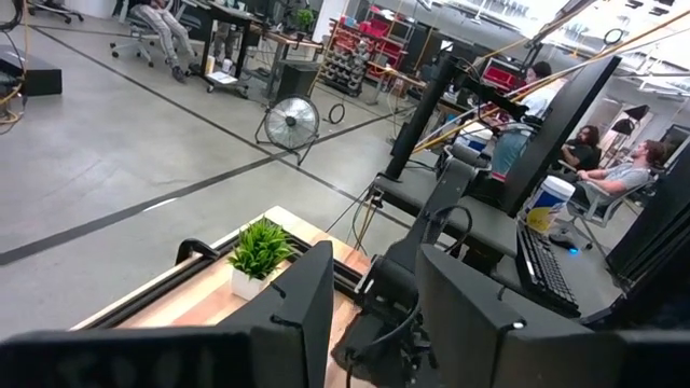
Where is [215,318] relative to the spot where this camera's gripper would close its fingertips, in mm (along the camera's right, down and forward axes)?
(-248, 198, 513)

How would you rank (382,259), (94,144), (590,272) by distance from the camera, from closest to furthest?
(382,259)
(590,272)
(94,144)

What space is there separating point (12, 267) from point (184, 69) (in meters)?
3.537

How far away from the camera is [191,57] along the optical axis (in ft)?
14.510

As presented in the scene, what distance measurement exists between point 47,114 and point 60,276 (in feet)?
5.721

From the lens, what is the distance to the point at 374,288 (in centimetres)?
47.0

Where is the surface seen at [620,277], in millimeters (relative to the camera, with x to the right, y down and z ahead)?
(2586, 762, 3278)

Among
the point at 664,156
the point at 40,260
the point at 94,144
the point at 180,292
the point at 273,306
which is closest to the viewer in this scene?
the point at 273,306

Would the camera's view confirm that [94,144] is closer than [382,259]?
No

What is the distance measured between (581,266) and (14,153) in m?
3.036

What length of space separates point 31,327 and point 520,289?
1.736 meters

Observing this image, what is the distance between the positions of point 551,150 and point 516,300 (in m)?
0.879

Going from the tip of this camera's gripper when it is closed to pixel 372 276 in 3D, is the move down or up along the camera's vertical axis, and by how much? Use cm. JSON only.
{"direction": "down", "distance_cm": 8.8}

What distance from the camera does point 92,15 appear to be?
4801 mm

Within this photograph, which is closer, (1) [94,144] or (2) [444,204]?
(2) [444,204]

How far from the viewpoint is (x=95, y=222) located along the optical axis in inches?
73.63

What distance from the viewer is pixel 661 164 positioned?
339.5 centimetres

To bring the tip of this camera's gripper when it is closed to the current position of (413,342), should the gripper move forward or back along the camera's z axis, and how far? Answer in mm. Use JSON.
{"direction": "forward", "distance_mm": 417}

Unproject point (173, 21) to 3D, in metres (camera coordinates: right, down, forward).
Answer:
(-2.100, -2.116, 4.151)

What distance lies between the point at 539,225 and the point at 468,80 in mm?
692

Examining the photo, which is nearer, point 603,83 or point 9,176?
point 603,83

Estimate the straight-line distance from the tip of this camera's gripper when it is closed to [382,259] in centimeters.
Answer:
36.5

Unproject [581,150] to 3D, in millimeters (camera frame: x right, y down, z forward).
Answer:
(2510, -504, 3719)

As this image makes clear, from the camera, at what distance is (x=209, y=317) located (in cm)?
62.1

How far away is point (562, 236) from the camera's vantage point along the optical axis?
134.5 centimetres

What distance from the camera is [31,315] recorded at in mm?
1354

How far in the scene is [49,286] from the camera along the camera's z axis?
4.855ft
